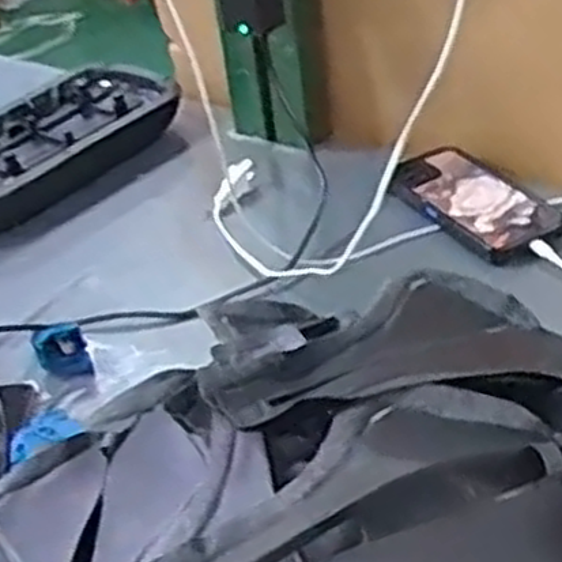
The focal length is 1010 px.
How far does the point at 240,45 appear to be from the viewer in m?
0.910

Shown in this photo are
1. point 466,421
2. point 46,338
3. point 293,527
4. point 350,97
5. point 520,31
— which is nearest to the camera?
point 293,527

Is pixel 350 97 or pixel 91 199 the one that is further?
pixel 350 97

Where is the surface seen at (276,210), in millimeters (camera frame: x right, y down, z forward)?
(-3, -63, 901)

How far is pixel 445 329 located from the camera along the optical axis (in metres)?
0.579

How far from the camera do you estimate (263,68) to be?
0.916m

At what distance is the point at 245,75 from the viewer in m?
0.941

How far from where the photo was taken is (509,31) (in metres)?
0.826

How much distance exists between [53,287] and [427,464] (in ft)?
1.544

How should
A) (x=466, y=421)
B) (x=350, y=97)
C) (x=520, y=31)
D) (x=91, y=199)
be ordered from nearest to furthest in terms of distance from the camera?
(x=466, y=421)
(x=520, y=31)
(x=91, y=199)
(x=350, y=97)

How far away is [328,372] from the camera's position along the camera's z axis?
532 mm

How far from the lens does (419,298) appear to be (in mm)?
603

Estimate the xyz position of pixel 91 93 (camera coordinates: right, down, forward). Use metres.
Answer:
(-0.189, -0.188, 1.037)

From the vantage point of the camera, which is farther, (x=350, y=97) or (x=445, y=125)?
(x=350, y=97)

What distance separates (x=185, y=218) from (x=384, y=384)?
408 millimetres

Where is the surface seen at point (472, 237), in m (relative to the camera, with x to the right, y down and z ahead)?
(0.150, -0.034, 0.782)

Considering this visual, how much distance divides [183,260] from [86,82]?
315mm

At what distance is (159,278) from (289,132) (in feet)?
0.744

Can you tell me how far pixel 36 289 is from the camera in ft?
2.781

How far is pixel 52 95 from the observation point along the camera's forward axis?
1.041 meters

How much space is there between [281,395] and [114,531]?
0.361 ft

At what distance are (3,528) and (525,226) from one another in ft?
1.496

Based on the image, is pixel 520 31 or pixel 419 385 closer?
pixel 419 385
